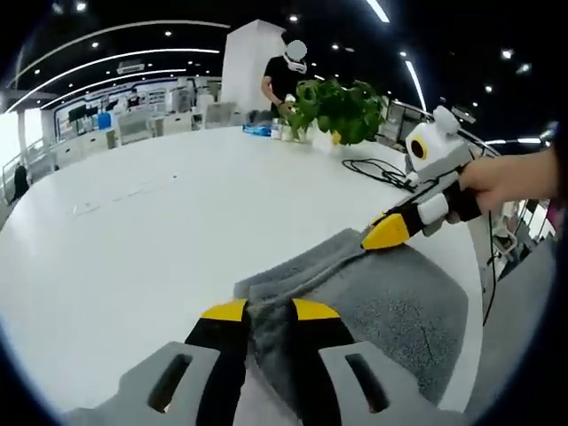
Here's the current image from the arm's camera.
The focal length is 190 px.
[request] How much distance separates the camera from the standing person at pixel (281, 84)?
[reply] The depth is 50.0 inches.
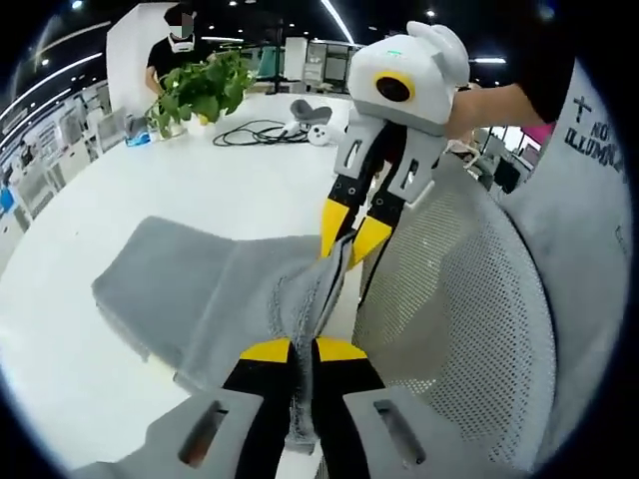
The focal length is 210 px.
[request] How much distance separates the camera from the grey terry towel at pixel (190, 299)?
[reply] The depth is 8.1 inches.
